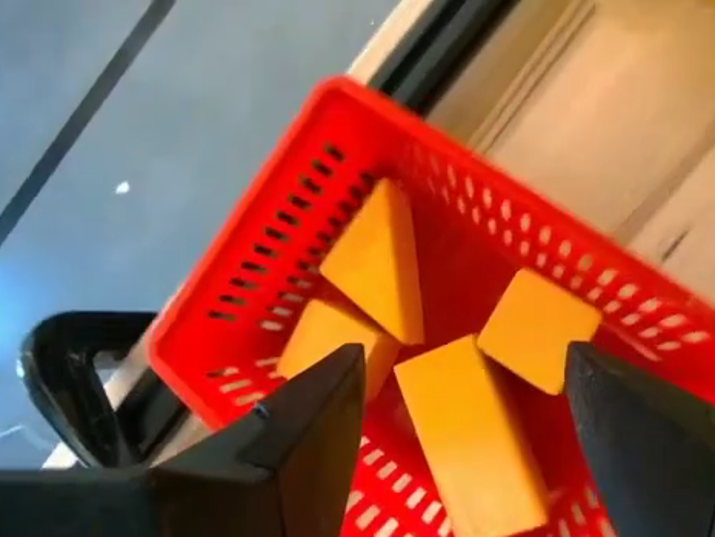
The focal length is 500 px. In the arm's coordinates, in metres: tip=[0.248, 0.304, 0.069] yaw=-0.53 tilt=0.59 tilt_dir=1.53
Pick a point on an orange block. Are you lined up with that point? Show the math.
Orange block: pixel (543, 317)
Spot straight below the gripper: (503, 366)
Offset right in the picture ≈ 0.012 m
Offset up in the picture ≈ 0.014 m
Picture right, in the arm's axes = (cos(yaw), sin(yaw)) = (cos(-0.53), sin(-0.53)) = (0.863, -0.506)
Picture up, in the arm's axes = (-sin(yaw), cos(yaw)) = (0.506, 0.863)
Move = offset right * picture right + offset up * picture up = 0.012 * (0.863, -0.506) + 0.014 * (0.506, 0.863) = (0.017, 0.006) m
New position = tip + move = (0.248, 0.304) + (0.017, 0.006) = (0.265, 0.310) m
Distance to move = sqrt(0.017^2 + 0.006^2) = 0.018 m
Lined up (within 0.02 m)? 0.018 < 0.02, so yes
